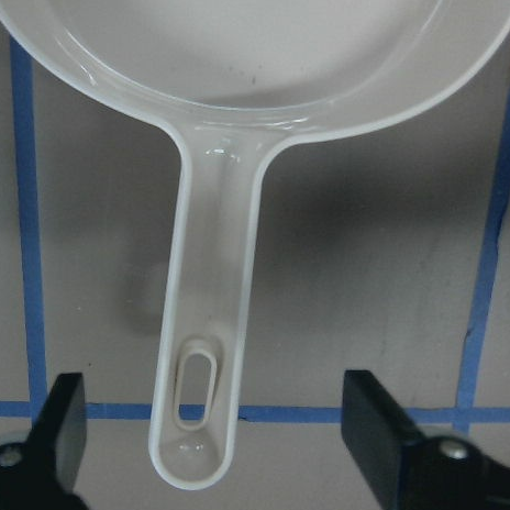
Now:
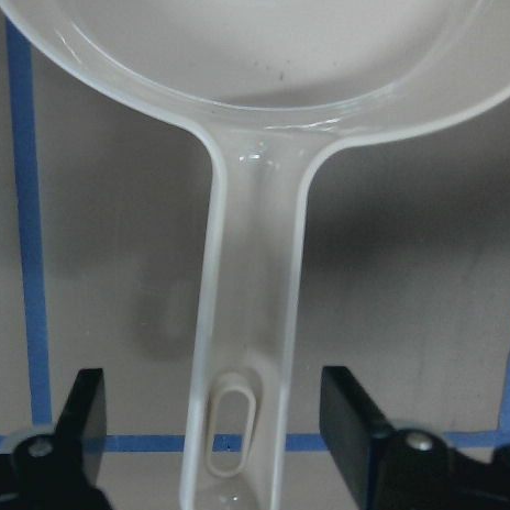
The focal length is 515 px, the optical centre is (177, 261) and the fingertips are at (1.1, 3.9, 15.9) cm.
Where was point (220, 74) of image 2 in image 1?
[198, 77]
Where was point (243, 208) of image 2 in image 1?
[207, 196]
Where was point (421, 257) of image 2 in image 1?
[382, 244]
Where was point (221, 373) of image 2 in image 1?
[187, 339]
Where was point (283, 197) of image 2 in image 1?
[241, 186]
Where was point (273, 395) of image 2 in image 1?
[231, 358]
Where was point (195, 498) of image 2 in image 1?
[161, 448]
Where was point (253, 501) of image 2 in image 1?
[213, 450]
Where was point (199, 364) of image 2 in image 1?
[166, 330]
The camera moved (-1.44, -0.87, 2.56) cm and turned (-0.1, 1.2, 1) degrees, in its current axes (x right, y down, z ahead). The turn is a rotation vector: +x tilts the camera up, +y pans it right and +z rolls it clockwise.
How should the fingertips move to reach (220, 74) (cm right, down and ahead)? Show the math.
Same point in image 1: (198, 77)
Lens distortion: small
Corrected for the turn = (198, 77) rotated by (0.1, -1.2, -1) degrees = (184, 76)
Disparity in x = 184 − 220 = -36 px
Pixels from centre = 184 − 177 = 7 px
Depth = (focal length × move right − pixels from centre × move ahead) / disparity = (515 × (-1.44) − 7 × 2.56) / (-36) = (-741.6 − 17.92) / (-36) = -759.52 / (-36) = 21.1 cm
Right of the camera = (x − centre x) × depth / focal length = (220 − 177) × 21.1 / 515 = 1.8 cm
Down from the camera = (y − centre y) × depth / focal length = (74 − 261) × 21.1 / 515 = -7.7 cm
Offset = (right, down, depth) − fingertips = (1.8, -7.7, 21.1) − (1.1, 3.9, 15.9) = (0.7, -11.6, 5.2) cm
If I closed now, would that point be between the fingertips? no
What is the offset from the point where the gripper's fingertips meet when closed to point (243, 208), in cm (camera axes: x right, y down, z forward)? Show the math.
Same point in image 1: (207, 196)
Lens distortion: small
Corrected for the turn = (207, 196) rotated by (0.1, -1.2, -1) degrees = (195, 195)
Disparity in x = 195 − 243 = -48 px
Pixels from centre = 195 − 177 = 18 px
Depth = (focal length × move right − pixels from centre × move ahead) / disparity = (515 × (-1.44) − 18 × 2.56) / (-48) = (-741.6 − 46.08) / (-48) = -787.68 / (-48) = 16.4 cm
Right of the camera = (x − centre x) × depth / focal length = (243 − 177) × 16.4 / 515 = 2.1 cm
Down from the camera = (y − centre y) × depth / focal length = (208 − 261) × 16.4 / 515 = -1.7 cm
Offset = (right, down, depth) − fingertips = (2.1, -1.7, 16.4) − (1.1, 3.9, 15.9) = (1.0, -5.6, 0.5) cm
If I closed now, would that point be between the fingertips? no
